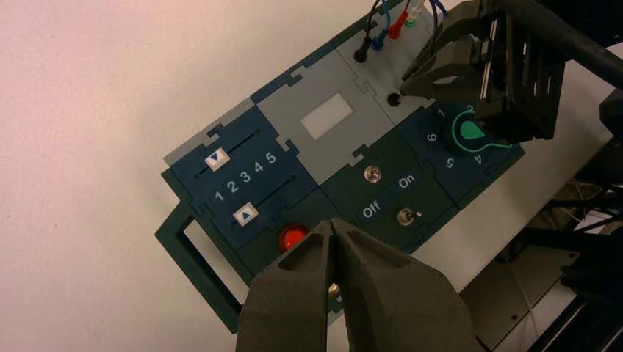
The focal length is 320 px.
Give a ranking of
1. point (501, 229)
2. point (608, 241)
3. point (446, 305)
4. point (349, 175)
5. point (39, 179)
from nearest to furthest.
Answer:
point (446, 305) → point (349, 175) → point (39, 179) → point (501, 229) → point (608, 241)

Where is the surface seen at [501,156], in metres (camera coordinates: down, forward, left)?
(-0.021, 0.335, -0.203)

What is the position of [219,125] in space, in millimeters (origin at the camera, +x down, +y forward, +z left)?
(-50, 306, 87)

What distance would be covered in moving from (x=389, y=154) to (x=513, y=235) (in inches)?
9.07

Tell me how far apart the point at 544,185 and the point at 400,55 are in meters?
0.272

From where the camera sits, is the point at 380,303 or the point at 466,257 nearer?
the point at 380,303

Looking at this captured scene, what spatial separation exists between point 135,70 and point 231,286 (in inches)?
11.04

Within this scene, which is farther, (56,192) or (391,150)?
(56,192)

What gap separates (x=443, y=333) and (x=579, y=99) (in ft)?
1.693

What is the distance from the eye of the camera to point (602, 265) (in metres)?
0.418

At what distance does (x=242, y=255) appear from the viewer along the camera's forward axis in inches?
11.78

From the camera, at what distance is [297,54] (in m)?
0.410

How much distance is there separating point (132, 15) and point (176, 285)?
332 mm

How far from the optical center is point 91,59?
1.237 ft

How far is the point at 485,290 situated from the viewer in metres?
0.608

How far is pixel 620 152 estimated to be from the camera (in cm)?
37.1

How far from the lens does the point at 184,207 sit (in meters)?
0.296

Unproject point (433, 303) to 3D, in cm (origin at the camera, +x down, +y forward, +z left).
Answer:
(2.9, 7.1, -2.8)

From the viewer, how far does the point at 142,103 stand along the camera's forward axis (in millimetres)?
380

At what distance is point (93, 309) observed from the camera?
0.354m

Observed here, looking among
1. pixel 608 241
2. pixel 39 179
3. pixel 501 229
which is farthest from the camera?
pixel 608 241

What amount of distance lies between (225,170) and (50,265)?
24.0 cm

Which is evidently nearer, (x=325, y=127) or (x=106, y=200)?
(x=325, y=127)
